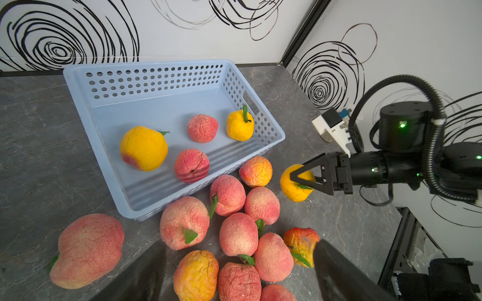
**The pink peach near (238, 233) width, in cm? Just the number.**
6

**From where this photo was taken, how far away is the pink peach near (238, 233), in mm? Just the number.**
261

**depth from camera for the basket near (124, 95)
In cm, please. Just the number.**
35

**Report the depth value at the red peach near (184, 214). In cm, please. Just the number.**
24

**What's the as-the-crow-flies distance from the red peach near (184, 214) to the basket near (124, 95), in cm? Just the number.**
27

